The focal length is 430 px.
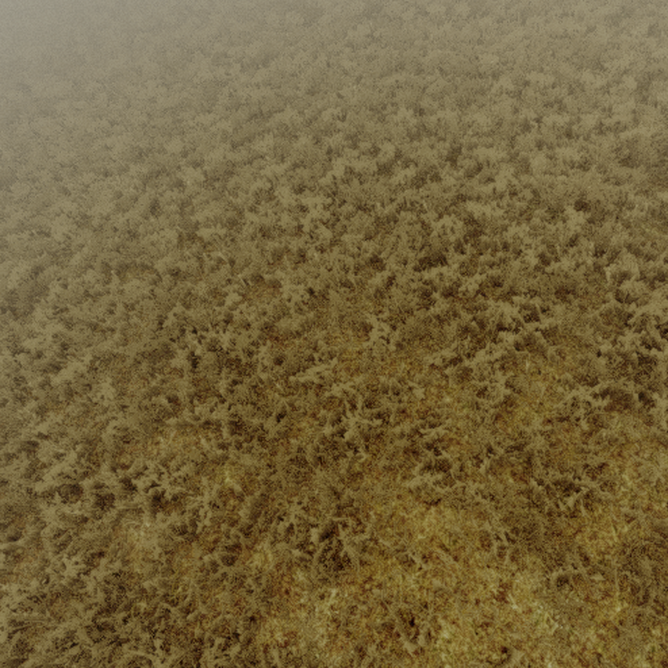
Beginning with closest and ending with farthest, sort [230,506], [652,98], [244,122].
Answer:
[230,506] → [652,98] → [244,122]

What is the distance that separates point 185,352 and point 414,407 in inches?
157

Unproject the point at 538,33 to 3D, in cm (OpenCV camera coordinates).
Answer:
(560, -821, 1076)

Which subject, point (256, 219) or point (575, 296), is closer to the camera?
point (575, 296)

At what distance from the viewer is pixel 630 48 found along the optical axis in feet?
29.4

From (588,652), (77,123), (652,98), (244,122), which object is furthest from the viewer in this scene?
(77,123)

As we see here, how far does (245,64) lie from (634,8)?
12.0 metres

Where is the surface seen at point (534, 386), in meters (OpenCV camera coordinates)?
(2.71, 0.68, 5.68)

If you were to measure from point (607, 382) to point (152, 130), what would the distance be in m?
12.8

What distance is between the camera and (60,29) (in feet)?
72.0

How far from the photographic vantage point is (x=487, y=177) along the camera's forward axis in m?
8.44

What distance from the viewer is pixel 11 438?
24.5 ft

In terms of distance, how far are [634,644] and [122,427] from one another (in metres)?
6.75

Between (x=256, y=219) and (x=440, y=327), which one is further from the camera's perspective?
(x=256, y=219)

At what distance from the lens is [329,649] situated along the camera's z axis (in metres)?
4.77

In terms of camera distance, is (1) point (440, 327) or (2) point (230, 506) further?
(1) point (440, 327)

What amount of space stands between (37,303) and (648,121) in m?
12.8

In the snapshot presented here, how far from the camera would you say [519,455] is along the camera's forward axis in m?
5.44

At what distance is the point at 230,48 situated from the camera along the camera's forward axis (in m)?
15.3

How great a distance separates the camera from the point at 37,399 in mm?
8396

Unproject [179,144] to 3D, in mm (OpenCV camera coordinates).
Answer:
(-4168, -5199, 11723)

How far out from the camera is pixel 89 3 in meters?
22.4

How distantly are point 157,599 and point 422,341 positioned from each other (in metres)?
4.87
